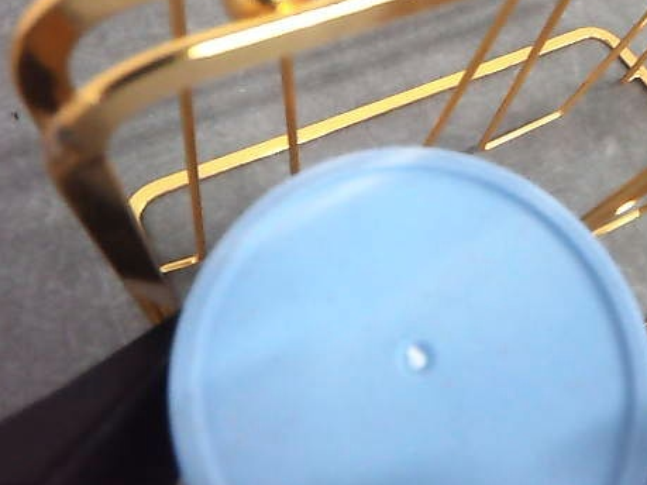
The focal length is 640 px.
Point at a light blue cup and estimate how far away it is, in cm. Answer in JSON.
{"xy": [408, 327], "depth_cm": 8.1}
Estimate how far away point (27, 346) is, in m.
0.202
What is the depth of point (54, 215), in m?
0.223
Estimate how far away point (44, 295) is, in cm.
21.0
